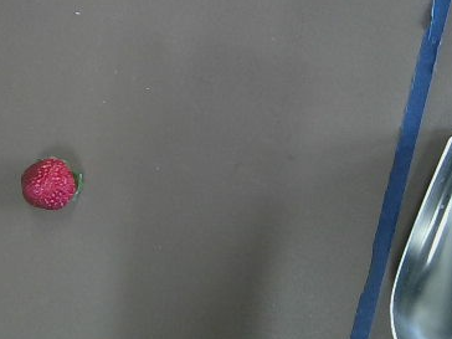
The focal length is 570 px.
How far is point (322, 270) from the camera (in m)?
0.339
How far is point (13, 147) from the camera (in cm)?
37.1
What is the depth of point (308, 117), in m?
0.342
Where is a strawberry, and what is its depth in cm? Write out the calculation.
Position in the image: (51, 183)
Edge pixels: (30, 203), (67, 166)
Apparent size = √((67 − 30)² + (203 − 166)²) = 52 px
Actual size ≈ 3.1 cm
Depth = focal length × actual size ÷ apparent size = 570 × 3.1 ÷ 52 = 34.0 cm
